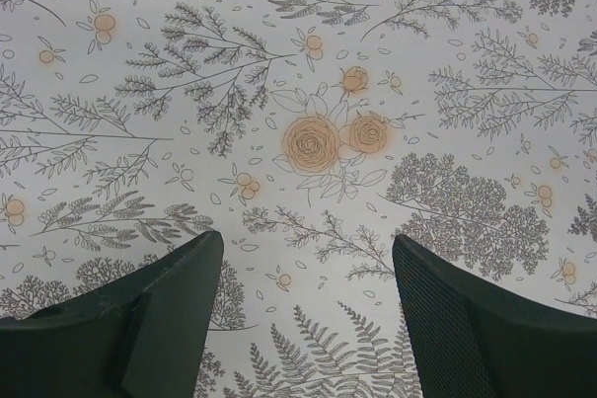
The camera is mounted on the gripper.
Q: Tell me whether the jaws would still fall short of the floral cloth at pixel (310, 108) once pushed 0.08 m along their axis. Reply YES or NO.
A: YES
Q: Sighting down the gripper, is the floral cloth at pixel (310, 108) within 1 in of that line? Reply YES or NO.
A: NO
